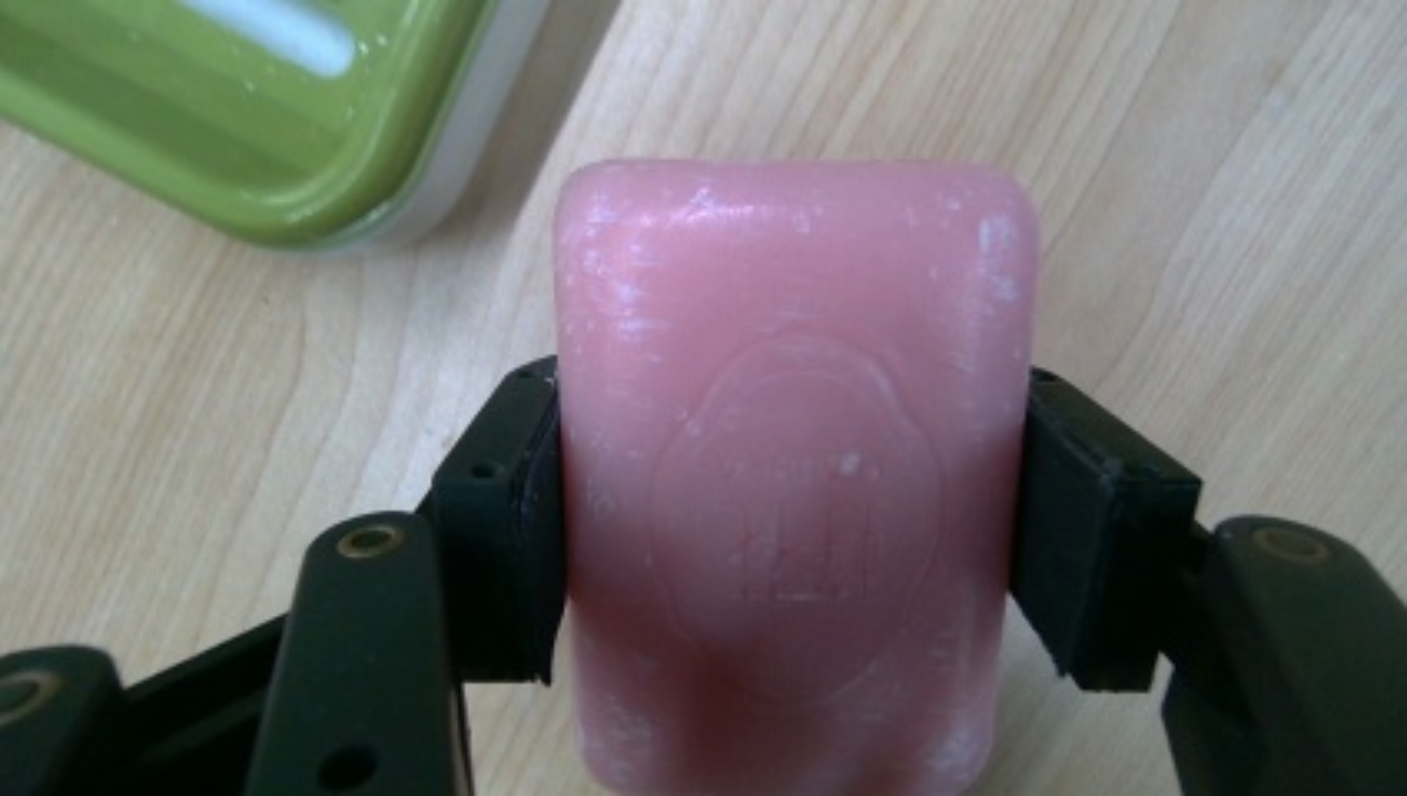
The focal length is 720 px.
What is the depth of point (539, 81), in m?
0.128
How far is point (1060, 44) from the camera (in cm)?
12.5
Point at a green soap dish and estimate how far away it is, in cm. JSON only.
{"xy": [296, 114], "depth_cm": 11.8}
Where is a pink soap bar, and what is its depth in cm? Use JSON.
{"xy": [794, 296], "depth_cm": 6.5}
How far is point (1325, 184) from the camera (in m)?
0.127
